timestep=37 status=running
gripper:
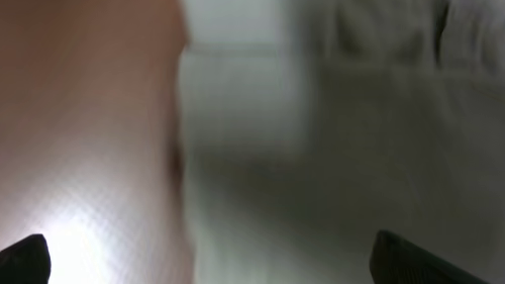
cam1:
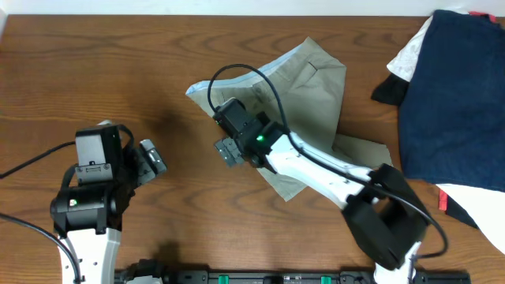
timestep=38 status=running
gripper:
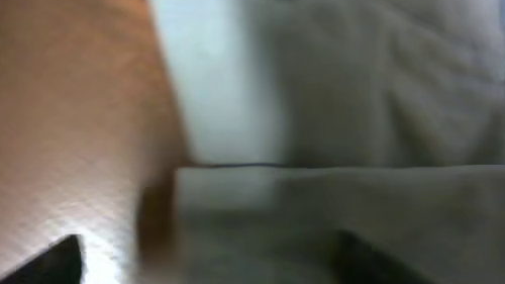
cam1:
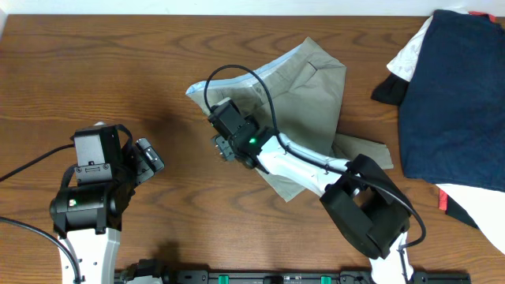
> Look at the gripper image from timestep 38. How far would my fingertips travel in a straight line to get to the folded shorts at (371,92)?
10.2cm
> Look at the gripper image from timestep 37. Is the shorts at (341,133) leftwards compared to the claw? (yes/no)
No
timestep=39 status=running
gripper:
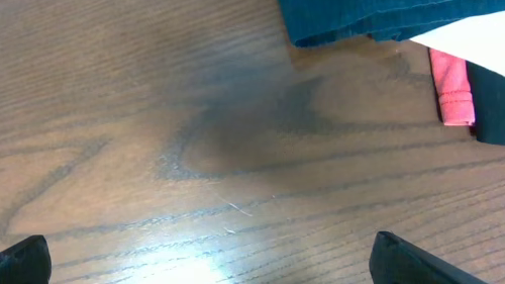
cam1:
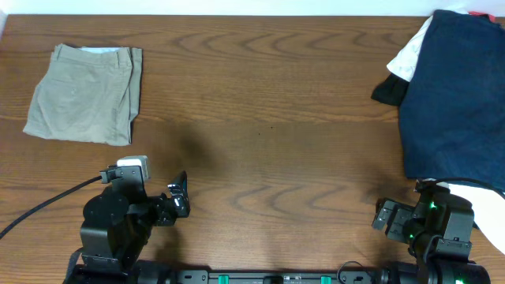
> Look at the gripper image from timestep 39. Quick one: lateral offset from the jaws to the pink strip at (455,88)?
15.6cm to the right
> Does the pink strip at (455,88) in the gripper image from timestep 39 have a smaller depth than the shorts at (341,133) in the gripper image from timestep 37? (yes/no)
No
